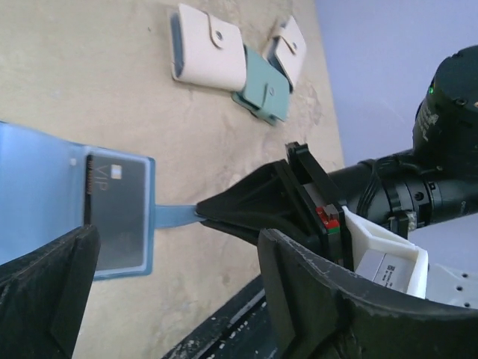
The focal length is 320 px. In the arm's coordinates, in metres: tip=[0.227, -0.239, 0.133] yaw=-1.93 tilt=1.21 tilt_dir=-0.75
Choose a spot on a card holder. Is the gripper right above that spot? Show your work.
Card holder: at (208, 50)
Going straight down, the gripper lands at: (61, 238)
Error right in the image ~ 0.123 m
Error up in the image ~ 0.196 m
Image right, in the arm's axes = (cos(yaw), sin(yaw)) = (cos(-1.93), sin(-1.93)) = (-0.352, -0.936)
Image up, in the arm's axes = (-sin(yaw), cos(yaw)) = (0.936, -0.352)
Move = error right * image right + error up * image up = 0.123 * (-0.352, -0.936) + 0.196 * (0.936, -0.352) = (0.140, -0.184) m
Goal = tip + move = (0.227, -0.239) + (0.140, -0.184) = (0.367, -0.423) m
Length of the move = sqrt(0.140**2 + (-0.184)**2) = 0.231 m
Lined up (within 0.02 m)? 0.231 >= 0.02, so no
